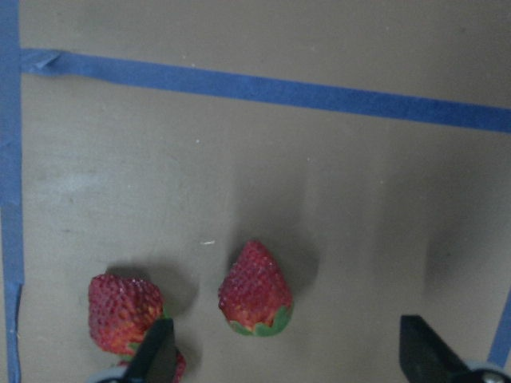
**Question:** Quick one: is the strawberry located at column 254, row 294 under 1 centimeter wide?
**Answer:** No.

